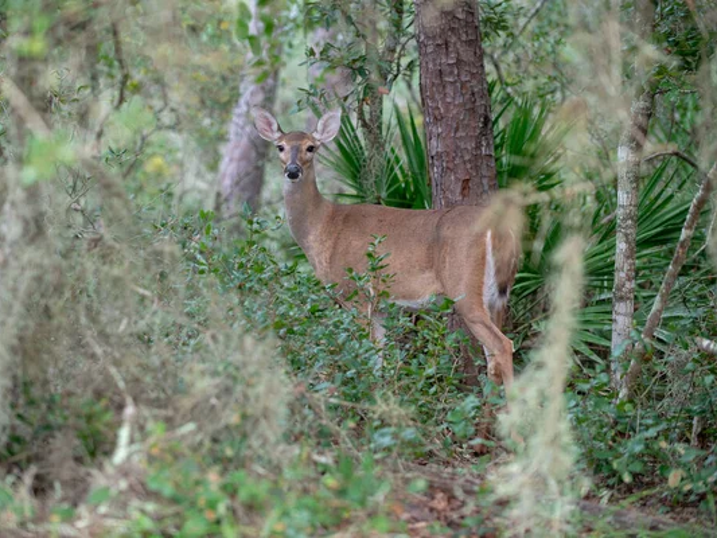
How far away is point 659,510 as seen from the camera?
9267 millimetres

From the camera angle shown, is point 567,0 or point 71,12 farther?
point 567,0

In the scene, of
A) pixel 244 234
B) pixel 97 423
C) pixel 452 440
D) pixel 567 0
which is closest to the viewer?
pixel 97 423

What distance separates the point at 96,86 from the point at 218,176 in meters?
8.61

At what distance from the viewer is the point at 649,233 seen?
15.2m

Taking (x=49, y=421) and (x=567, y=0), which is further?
(x=567, y=0)

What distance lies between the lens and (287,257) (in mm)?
17531

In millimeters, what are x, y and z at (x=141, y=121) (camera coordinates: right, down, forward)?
(-1064, -724, 9843)

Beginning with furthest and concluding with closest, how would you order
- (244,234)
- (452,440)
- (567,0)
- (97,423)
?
(244,234) → (567,0) → (452,440) → (97,423)

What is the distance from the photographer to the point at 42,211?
794 centimetres

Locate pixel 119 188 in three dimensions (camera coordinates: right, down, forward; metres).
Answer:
(-0.97, -0.32, 8.10)

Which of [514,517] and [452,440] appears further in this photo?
[452,440]

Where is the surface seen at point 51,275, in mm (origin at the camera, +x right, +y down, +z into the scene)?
(-1201, 24, 7839)

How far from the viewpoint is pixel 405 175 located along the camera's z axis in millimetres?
16516

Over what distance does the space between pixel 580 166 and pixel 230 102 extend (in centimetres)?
1002

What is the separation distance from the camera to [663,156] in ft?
50.0

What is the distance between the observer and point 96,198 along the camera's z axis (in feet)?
46.8

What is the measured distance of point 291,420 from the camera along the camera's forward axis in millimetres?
8008

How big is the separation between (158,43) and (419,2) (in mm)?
2647

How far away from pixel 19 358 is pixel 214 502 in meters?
1.49

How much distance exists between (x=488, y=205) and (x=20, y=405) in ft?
22.2

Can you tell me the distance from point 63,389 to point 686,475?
123 inches

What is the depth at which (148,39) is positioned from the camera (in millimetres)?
12296
